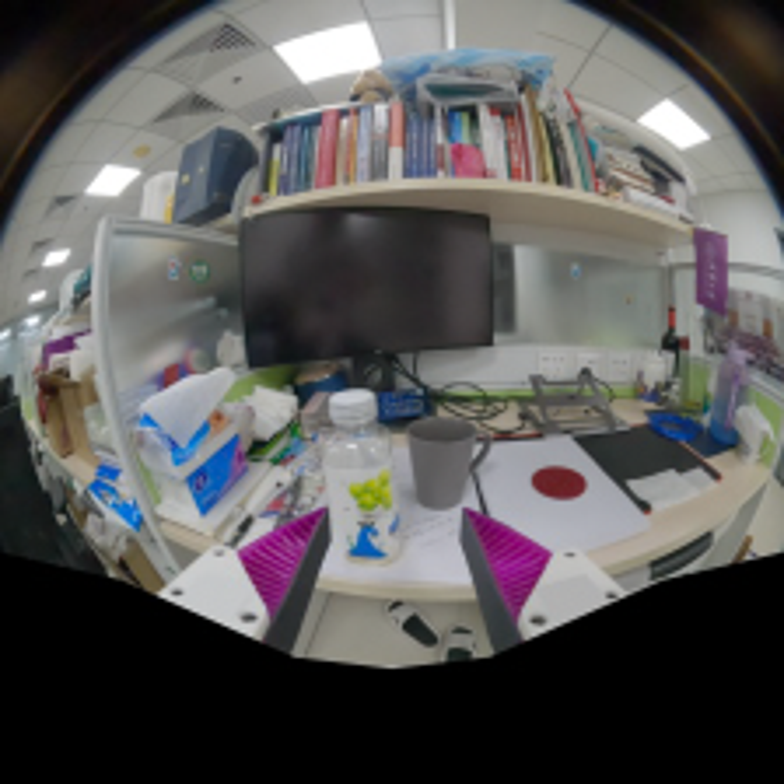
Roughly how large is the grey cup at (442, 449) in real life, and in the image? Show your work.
Real size ≈ 10.9 cm
Endpoints: (417, 493), (459, 420)
Size in the image = sqrt((459 - 417)^2 + (493 - 420)^2) = 84 px
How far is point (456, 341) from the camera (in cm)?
65.2
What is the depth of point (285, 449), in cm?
50.1
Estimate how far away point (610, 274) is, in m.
0.622
